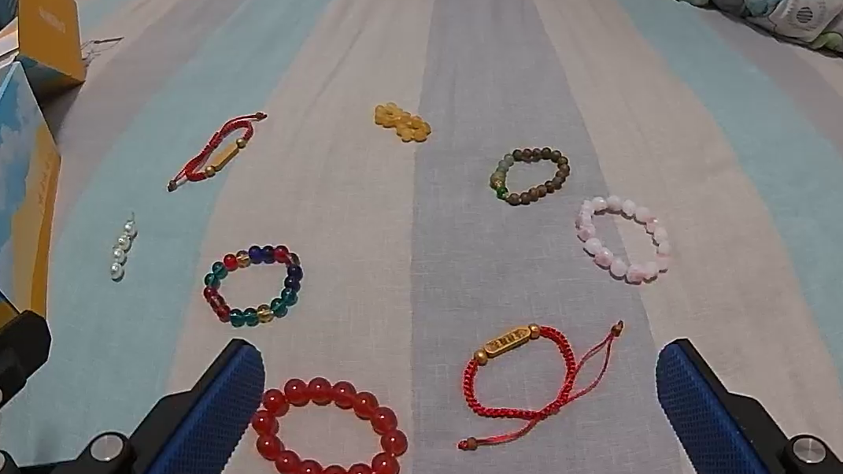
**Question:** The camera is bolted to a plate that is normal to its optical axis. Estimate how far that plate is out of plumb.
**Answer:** 50°

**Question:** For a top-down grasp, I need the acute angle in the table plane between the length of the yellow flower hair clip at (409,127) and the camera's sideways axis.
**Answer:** 44°

